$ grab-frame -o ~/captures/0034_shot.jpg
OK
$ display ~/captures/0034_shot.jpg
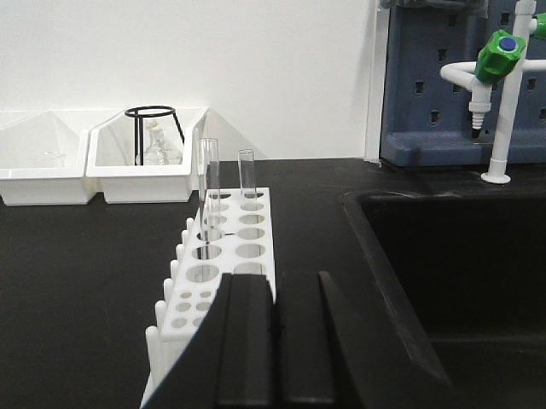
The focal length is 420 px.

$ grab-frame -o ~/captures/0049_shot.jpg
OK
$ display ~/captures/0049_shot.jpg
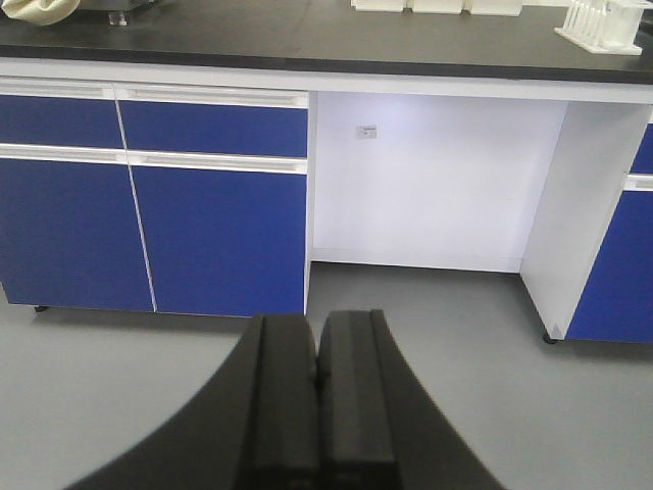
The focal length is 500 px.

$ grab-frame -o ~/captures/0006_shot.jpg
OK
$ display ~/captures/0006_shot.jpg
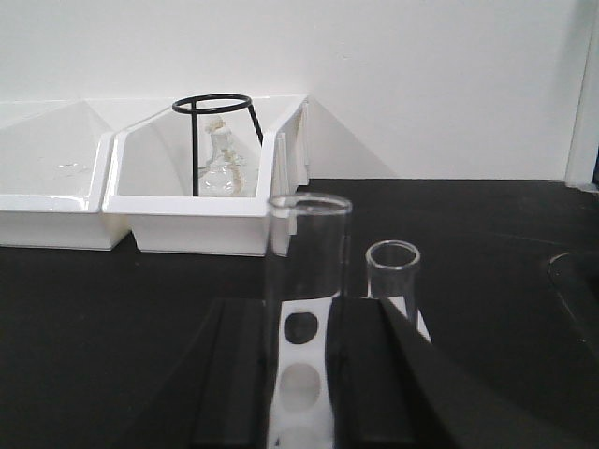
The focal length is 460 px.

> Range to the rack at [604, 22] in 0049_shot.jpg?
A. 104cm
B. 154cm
A
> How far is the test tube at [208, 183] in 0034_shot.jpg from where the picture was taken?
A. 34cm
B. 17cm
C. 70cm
A
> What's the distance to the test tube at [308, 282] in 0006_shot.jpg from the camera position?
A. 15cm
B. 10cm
B
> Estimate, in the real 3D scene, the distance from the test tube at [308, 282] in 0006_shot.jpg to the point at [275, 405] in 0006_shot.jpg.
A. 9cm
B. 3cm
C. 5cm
B
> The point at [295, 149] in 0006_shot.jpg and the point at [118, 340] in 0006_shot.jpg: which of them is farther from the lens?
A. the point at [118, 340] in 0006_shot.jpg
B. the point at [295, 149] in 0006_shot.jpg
B
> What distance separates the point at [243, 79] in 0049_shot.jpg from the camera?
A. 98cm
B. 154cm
A
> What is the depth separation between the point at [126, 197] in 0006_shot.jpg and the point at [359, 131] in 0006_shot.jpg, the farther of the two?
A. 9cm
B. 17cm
B
